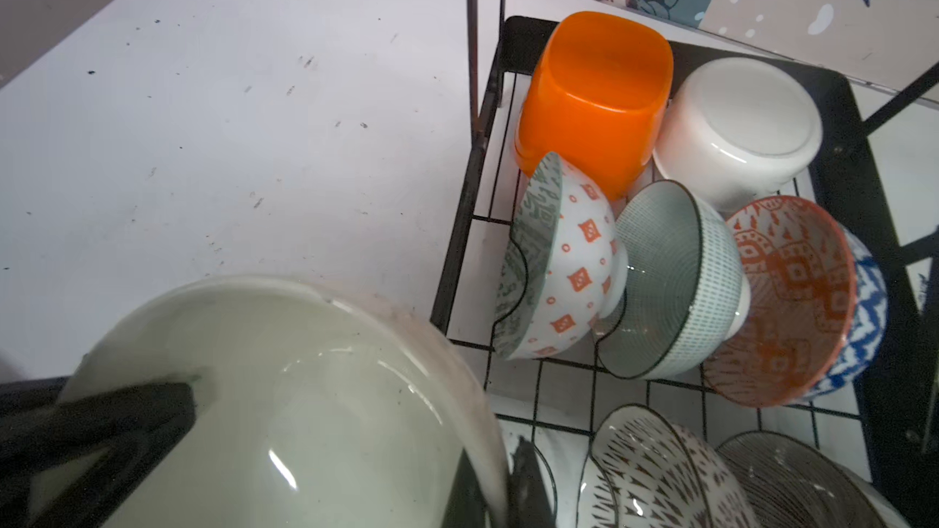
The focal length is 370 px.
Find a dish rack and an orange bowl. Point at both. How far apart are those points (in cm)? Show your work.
Dish rack: at (884, 427), depth ≈ 22.0 cm
Orange bowl: at (602, 78), depth ≈ 23.2 cm
Difference in the image plane ≈ 26.1 cm
Depth difference = 23.2 − 22.0 = 1.2 cm
Distance = √(difference in the image plane² + depth difference²) = √(26.1² + 1.2²) = 26.1 cm
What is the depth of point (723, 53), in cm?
29.6
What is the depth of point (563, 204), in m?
0.171
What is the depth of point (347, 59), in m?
0.371
